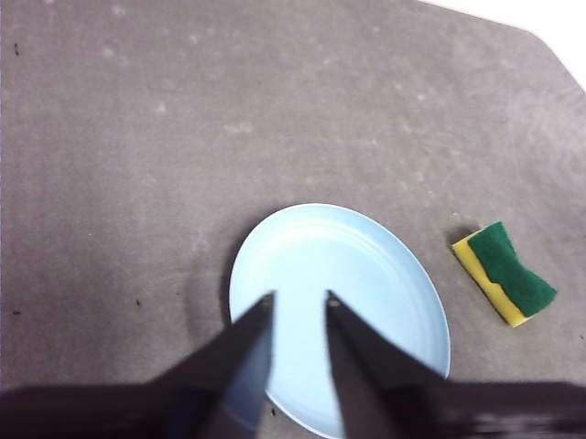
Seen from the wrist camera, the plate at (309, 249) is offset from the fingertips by 8 mm right.
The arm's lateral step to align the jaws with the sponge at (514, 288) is 221 mm right.
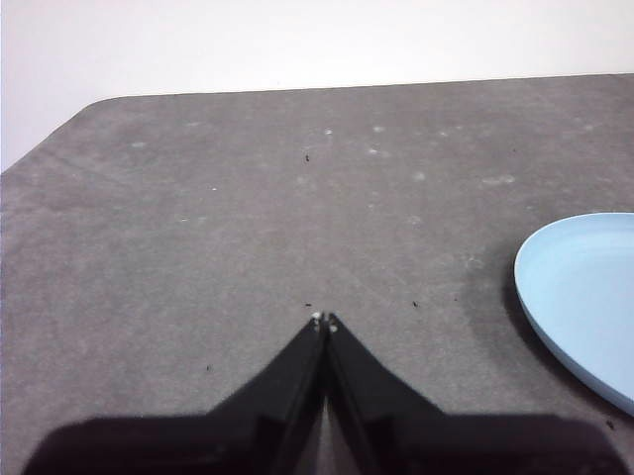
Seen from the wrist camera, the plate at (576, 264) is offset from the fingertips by 182 mm right.
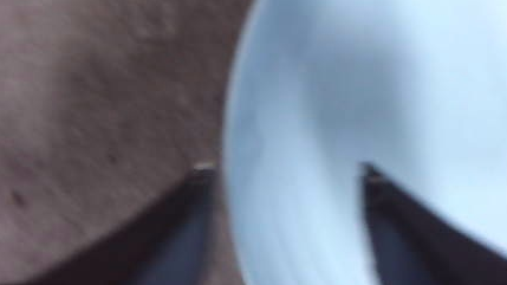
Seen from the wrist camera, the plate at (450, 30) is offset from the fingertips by 53 mm right.
